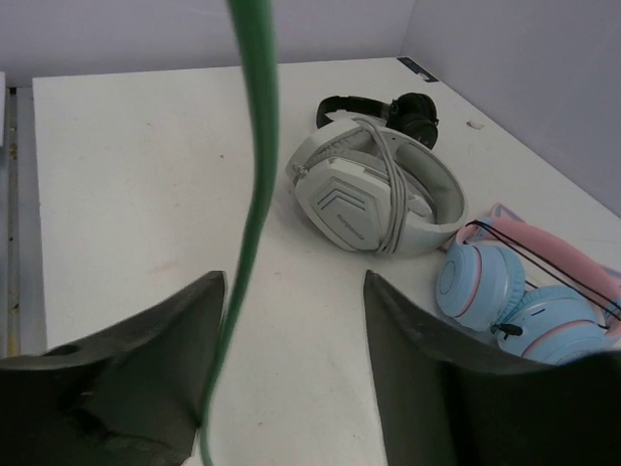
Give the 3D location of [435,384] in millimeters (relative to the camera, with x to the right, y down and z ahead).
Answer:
(21, 25, 65)

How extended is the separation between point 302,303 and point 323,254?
6.9cm

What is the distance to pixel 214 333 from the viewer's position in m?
0.13

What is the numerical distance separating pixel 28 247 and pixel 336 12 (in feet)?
2.13

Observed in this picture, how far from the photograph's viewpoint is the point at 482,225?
1.434 ft

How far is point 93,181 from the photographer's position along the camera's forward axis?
446 millimetres

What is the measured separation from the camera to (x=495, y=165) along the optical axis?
0.60m

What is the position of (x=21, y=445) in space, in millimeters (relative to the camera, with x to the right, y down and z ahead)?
(-37, 27, 50)

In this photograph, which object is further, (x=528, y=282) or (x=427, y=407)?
(x=528, y=282)

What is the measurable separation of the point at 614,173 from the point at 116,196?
654 mm

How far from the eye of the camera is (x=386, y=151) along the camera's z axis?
0.39 metres

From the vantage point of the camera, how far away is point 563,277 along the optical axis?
0.45 meters

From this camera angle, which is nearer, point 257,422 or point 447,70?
point 257,422

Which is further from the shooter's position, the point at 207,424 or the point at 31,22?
the point at 31,22

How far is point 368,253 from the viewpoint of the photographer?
1.419 feet

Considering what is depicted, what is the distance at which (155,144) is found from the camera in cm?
51.1

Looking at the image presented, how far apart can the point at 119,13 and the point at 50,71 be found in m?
0.14

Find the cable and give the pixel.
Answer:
(261, 192)
